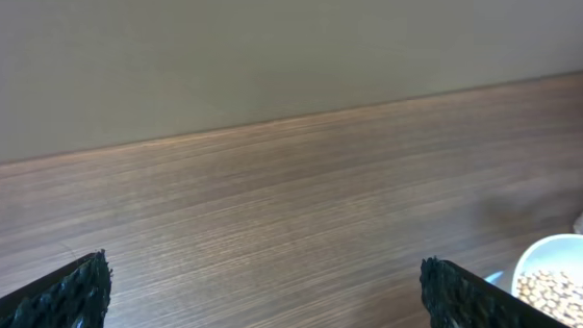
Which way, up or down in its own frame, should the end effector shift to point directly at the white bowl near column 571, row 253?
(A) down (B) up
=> (A) down
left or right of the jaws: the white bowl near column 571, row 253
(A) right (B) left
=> (A) right
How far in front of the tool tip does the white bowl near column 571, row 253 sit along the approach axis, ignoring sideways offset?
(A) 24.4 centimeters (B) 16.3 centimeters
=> (B) 16.3 centimeters
